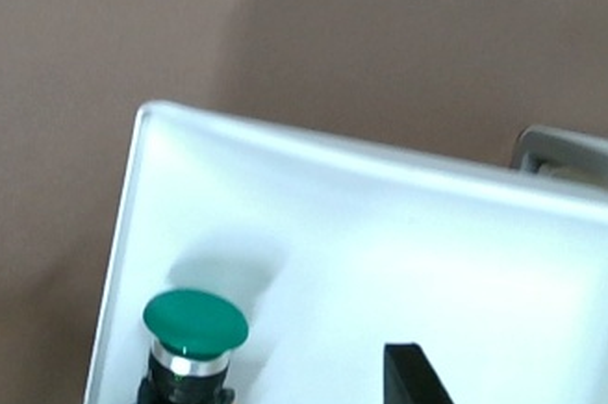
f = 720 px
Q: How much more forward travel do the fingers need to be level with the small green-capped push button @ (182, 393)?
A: Still 0.069 metres.
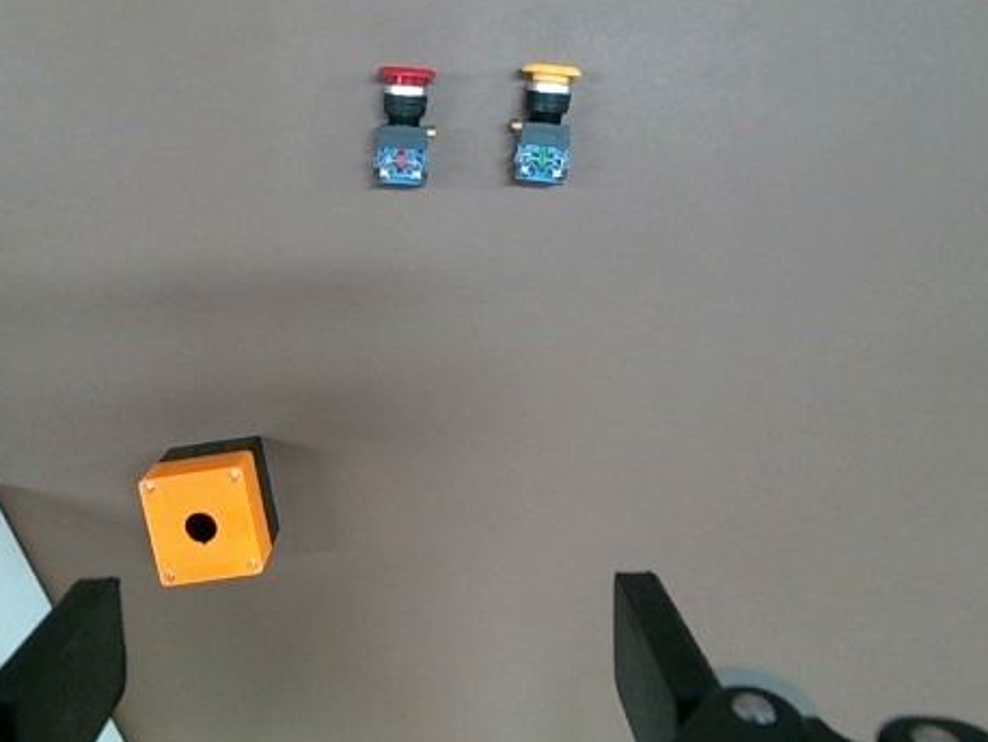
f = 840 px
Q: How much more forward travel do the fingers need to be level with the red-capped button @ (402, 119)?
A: Still 0.400 metres.
